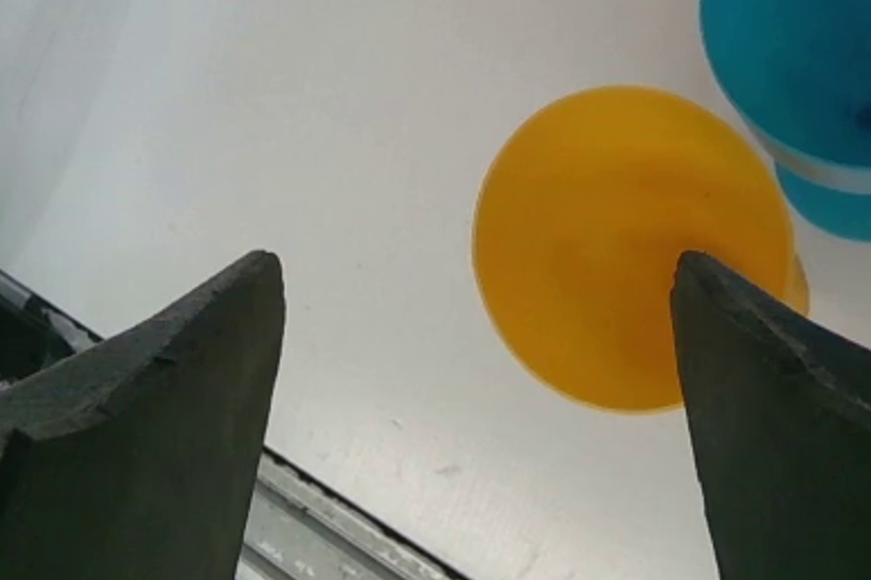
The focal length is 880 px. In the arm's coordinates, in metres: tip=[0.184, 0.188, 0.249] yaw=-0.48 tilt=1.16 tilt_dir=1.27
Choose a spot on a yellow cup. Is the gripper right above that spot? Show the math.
Yellow cup: at (621, 179)
Where the gripper would land: (698, 329)
Gap right in the picture ≈ -0.003 m
Gap up in the picture ≈ 0.040 m
Picture right, in the arm's axes = (cos(yaw), sin(yaw)) = (cos(-0.48), sin(-0.48)) = (0.887, -0.462)
Picture up, in the arm's axes = (-sin(yaw), cos(yaw)) = (0.462, 0.887)
Move = gap right · picture right + gap up · picture up = -0.003 · (0.887, -0.462) + 0.040 · (0.462, 0.887) = (0.016, 0.037) m
New position = tip + move = (0.184, 0.188) + (0.016, 0.037) = (0.200, 0.225) m
Distance to move = √(0.016² + 0.037²) = 0.040 m
Lined up (within 0.02 m)? 0.040 ≥ 0.02, so no
